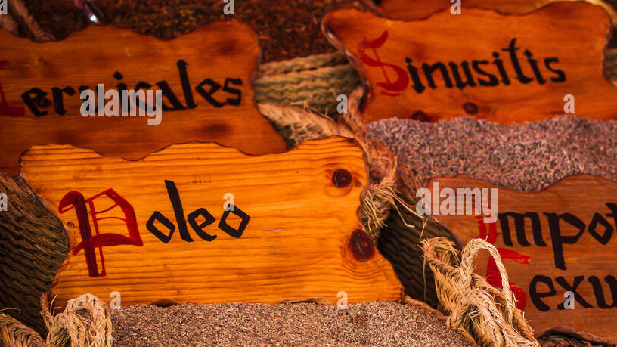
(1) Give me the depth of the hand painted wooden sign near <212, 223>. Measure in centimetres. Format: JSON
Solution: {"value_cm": 148}
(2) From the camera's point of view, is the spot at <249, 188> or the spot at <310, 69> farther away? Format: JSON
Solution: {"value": "spot at <310, 69>"}
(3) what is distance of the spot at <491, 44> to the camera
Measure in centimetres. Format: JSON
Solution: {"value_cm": 185}
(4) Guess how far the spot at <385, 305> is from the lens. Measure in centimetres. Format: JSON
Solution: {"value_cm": 149}
